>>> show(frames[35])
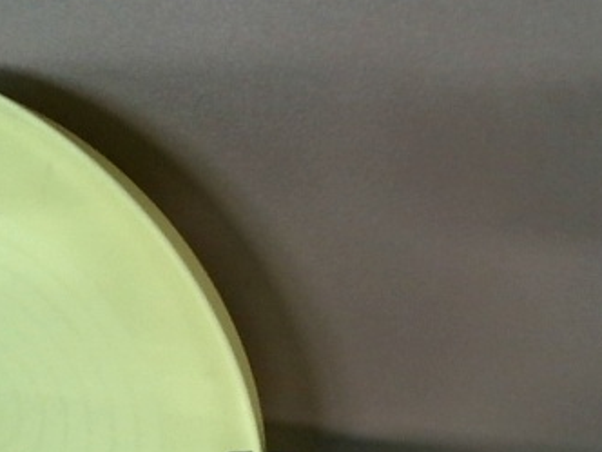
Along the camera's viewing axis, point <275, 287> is 6.0 inches out.
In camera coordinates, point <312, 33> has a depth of 5.3 inches.
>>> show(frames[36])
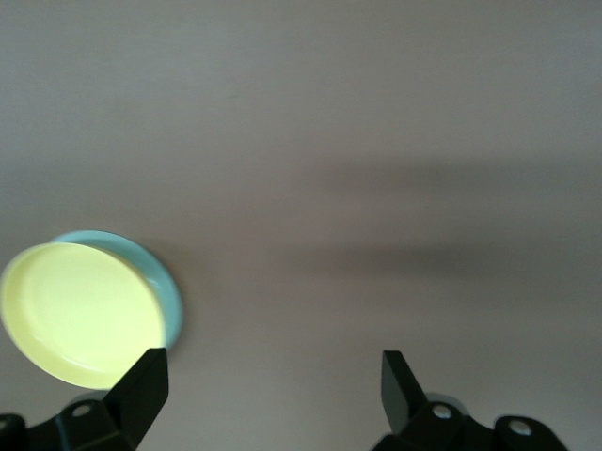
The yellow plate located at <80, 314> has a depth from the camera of 16.6 inches.
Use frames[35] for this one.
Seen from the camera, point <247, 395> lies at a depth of 5.7 inches.
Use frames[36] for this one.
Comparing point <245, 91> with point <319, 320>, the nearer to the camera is point <245, 91>.
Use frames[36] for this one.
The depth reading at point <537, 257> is 14.7 inches.
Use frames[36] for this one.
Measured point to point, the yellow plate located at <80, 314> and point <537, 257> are 20.1 inches apart.
